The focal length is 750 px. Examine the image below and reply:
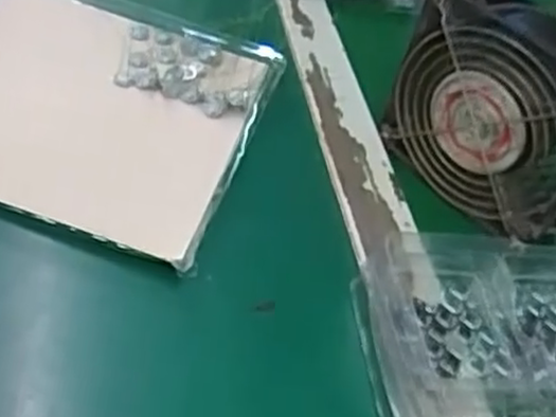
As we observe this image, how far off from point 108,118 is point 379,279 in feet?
0.669

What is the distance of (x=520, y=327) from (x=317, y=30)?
28.4 centimetres

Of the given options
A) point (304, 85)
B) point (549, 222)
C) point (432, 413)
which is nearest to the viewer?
point (432, 413)

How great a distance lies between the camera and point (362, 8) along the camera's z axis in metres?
0.628

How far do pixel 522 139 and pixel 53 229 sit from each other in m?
0.255

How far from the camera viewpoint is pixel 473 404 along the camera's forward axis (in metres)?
0.347

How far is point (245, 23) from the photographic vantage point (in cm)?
51.4

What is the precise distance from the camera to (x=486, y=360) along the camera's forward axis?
36.2 cm

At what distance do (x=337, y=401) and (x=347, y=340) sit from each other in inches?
1.30

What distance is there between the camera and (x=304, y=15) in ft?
1.901

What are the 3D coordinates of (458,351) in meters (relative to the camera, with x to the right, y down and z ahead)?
(0.081, 0.064, 0.360)

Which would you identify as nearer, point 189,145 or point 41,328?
point 41,328

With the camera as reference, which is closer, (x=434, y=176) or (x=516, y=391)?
(x=516, y=391)

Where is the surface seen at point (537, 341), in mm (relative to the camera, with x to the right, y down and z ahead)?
(122, 61, 379)

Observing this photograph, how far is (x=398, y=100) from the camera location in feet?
1.567

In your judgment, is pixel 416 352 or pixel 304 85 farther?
pixel 304 85

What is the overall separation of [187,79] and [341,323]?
189mm

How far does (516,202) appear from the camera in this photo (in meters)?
0.439

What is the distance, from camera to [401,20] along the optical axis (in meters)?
0.636

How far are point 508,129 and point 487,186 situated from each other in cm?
4.3

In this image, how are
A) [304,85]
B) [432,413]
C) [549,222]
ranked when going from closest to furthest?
[432,413] < [549,222] < [304,85]

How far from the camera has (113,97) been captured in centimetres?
46.1

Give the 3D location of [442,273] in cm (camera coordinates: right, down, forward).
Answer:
(8.0, 3.1, 38.7)
